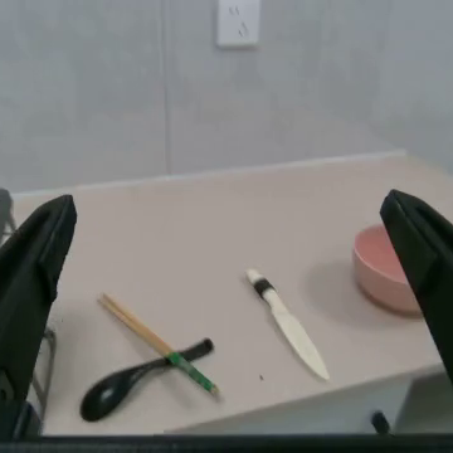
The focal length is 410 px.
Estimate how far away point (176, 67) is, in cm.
79.6
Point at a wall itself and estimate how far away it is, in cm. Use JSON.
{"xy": [32, 95], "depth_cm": 77.5}
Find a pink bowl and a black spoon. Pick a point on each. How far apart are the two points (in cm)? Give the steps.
Pink bowl: pixel (381, 278), depth ~ 51.6 cm
Black spoon: pixel (105, 397), depth ~ 42.3 cm
Offset in the image plane ~ 34.6 cm
Depth offset = 51.6 - 42.3 = 9.3 cm
Total distance = sqrt(offset in the image plane**2 + depth offset**2) = sqrt(34.6**2 + 9.3**2) = 35.8 cm
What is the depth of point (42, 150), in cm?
83.9
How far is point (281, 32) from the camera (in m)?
0.82
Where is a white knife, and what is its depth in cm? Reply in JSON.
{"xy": [292, 327], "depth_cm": 52.1}
